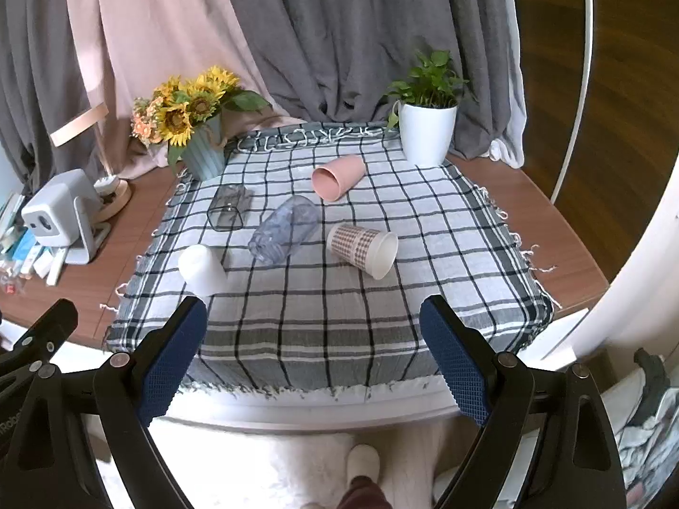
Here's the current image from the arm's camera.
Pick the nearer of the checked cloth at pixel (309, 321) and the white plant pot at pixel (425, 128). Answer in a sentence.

Out of the checked cloth at pixel (309, 321) and the white plant pot at pixel (425, 128), closest to the camera is the checked cloth.

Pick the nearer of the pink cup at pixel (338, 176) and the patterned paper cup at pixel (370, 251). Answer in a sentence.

Out of the pink cup at pixel (338, 176) and the patterned paper cup at pixel (370, 251), closest to the camera is the patterned paper cup.

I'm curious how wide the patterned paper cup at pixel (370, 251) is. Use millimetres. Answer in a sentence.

In reality, the patterned paper cup at pixel (370, 251) is 59 mm wide.

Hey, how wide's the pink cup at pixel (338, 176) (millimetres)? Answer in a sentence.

The pink cup at pixel (338, 176) is roughly 67 mm across.

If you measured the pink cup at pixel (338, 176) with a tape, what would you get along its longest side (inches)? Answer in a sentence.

Tip to tip, the pink cup at pixel (338, 176) measures about 4.7 in.

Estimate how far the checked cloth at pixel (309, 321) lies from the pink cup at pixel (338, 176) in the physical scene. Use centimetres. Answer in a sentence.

The estimated distance from the checked cloth at pixel (309, 321) to the pink cup at pixel (338, 176) is 28.1 cm.

